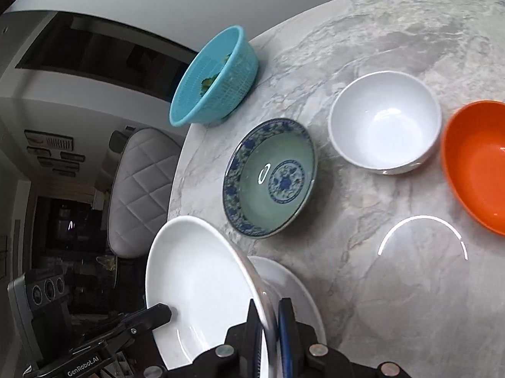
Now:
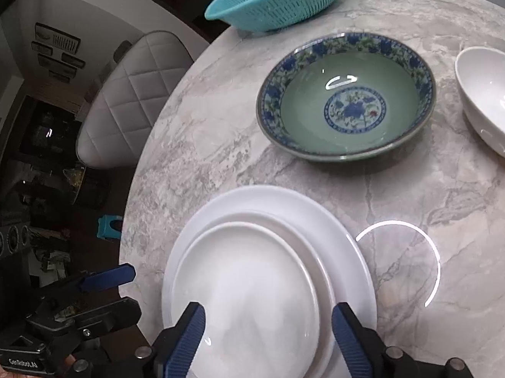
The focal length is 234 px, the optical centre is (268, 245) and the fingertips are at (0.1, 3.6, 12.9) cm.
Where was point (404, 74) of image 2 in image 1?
[304, 143]
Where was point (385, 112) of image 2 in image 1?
[304, 176]
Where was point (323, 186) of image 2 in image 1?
[281, 244]
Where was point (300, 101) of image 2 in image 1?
[250, 191]
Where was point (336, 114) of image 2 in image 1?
[276, 190]
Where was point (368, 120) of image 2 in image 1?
[295, 188]
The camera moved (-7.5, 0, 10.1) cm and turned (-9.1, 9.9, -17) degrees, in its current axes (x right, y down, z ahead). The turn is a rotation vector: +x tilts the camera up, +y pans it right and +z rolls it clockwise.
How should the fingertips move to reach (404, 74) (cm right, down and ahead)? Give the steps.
Same point in image 1: (304, 143)
Lens distortion: too large to triangulate
Estimated depth: about 12.9 cm
Right of the camera: about 11.2 cm
Down from the camera: about -14.1 cm
Offset = (right, down, depth) - fingertips = (11.2, -14.1, 12.9) - (0.1, 3.6, 12.9) = (11.1, -17.7, 0.0) cm
If I closed now, would that point be between the fingertips? no
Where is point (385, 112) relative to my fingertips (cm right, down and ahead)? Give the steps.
Same point in image 1: (304, 176)
Lens distortion: too large to triangulate
Estimated depth: about 15.9 cm
Right of the camera: about 10.1 cm
Down from the camera: about -11.5 cm
Offset = (right, down, depth) - fingertips = (10.1, -11.5, 15.9) - (0.1, 3.6, 12.9) = (10.0, -15.1, 3.0) cm
If I closed now, would that point be between the fingertips? no
